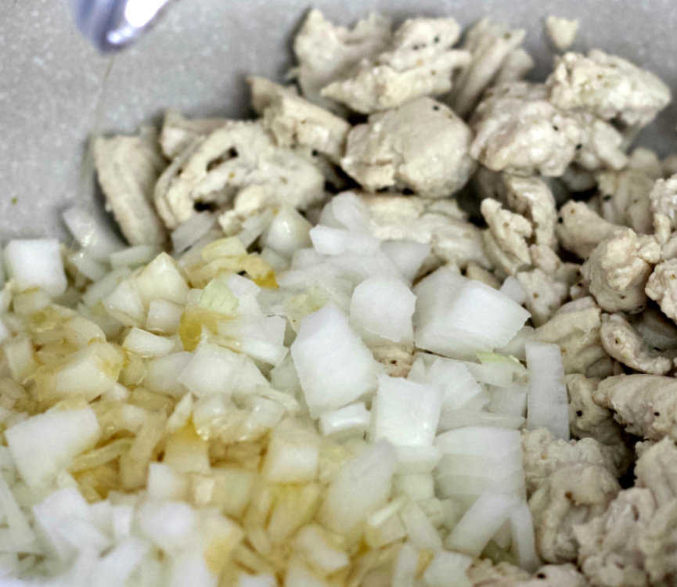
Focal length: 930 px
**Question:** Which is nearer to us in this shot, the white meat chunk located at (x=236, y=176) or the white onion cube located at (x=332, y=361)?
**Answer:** the white onion cube

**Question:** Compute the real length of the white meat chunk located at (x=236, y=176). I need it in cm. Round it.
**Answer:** Somewhere around 3 centimeters.

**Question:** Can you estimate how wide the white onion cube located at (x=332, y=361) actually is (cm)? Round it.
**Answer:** roughly 1 centimeter

